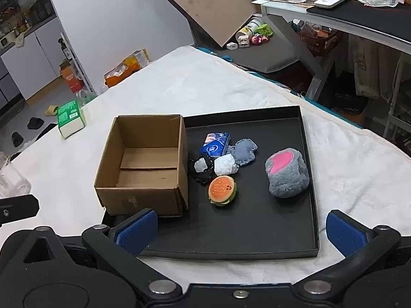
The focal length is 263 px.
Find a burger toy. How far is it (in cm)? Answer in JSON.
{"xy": [222, 190], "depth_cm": 43.7}
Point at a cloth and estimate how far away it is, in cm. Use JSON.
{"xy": [375, 169], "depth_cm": 42.5}
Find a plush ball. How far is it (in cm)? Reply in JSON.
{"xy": [287, 174], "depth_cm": 39.2}
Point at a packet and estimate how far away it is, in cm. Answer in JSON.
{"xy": [215, 144], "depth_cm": 52.4}
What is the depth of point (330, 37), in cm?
72.7
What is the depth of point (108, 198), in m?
0.38
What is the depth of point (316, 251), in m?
0.34
